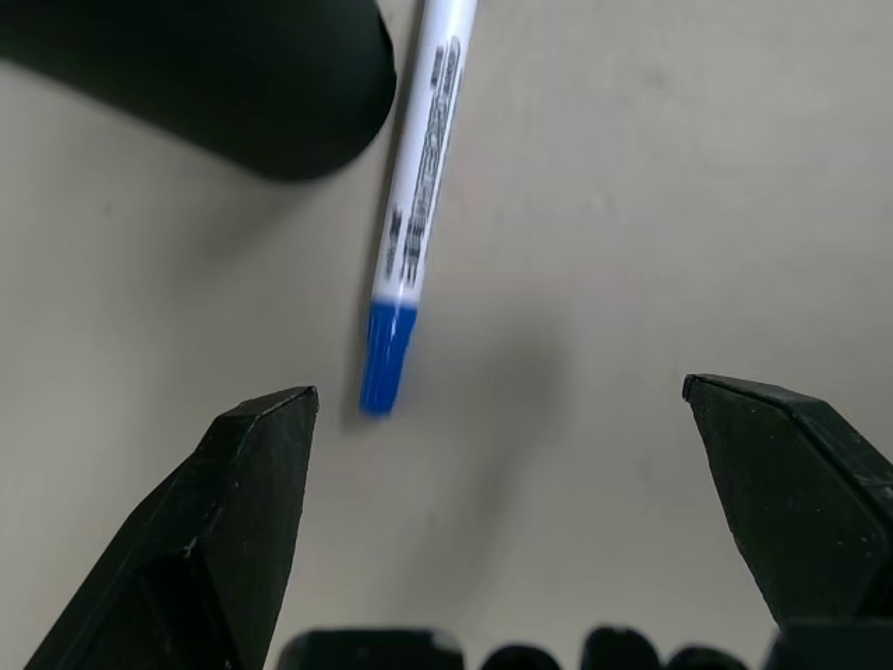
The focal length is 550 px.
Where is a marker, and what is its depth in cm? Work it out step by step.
Location: (448, 20)
Endpoints: (389, 200), (433, 209)
Span in the image = √((433 − 389)² + (209 − 200)²) = 45 px
Real span ≈ 1.2 cm
Distance from the camera = focal length × real span / span in the image = 550 × 1.2 / 45 = 14.7 cm
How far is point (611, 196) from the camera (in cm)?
14.9
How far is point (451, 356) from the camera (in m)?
0.159
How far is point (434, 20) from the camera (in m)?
0.148
